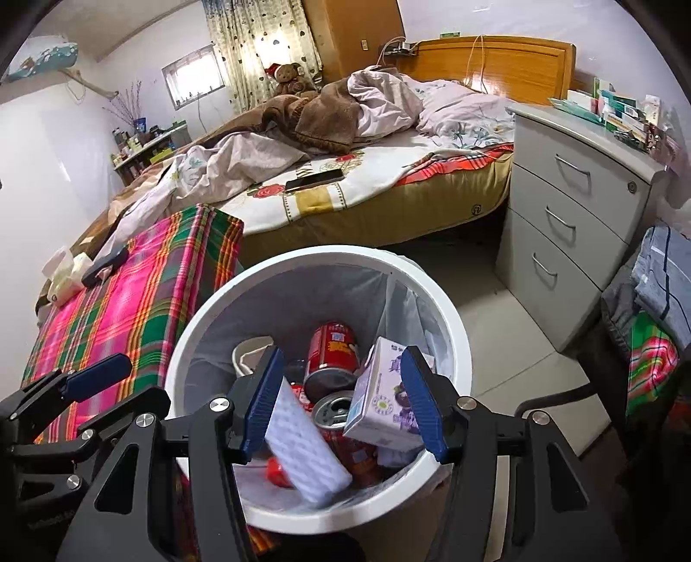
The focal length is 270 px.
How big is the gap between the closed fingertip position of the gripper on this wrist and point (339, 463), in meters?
0.083

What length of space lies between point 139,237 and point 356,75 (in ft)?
2.852

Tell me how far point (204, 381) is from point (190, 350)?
32mm

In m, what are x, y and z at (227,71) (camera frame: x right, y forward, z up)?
(-1.008, 1.671, 1.973)

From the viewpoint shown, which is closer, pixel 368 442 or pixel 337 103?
pixel 368 442

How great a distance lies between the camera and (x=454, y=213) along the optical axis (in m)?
0.631

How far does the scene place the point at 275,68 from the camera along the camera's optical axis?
70.18 inches

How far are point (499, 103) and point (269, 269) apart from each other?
0.863 meters

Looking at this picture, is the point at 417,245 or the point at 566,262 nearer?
the point at 566,262

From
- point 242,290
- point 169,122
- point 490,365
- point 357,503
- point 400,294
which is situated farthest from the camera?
point 169,122

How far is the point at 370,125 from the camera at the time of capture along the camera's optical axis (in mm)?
747

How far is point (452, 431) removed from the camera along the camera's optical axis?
0.066 metres

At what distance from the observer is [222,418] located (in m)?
0.068

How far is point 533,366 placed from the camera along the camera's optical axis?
568 millimetres

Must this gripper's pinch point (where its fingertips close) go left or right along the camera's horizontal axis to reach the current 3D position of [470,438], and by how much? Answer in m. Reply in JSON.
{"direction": "right", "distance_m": 0.035}

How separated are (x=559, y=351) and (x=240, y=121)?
1.242 metres

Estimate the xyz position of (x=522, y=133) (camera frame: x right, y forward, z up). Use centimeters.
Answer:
(43.9, 44.2, 36.6)

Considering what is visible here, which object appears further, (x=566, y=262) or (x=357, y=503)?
(x=566, y=262)

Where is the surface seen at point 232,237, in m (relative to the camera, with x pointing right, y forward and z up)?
(-0.203, 0.479, 0.097)

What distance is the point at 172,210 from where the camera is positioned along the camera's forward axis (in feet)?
2.095

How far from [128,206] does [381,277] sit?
0.812 m

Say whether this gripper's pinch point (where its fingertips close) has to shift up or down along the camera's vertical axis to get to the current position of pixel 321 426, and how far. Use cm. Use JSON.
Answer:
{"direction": "down", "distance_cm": 6.7}

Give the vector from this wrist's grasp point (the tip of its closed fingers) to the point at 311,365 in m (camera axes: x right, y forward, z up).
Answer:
(-0.024, 0.094, -0.031)

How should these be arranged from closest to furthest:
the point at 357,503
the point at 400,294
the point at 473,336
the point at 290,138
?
the point at 357,503 < the point at 400,294 < the point at 473,336 < the point at 290,138

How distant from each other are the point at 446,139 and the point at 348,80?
440mm

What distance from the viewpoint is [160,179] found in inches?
29.04

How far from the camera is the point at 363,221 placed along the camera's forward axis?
611 mm
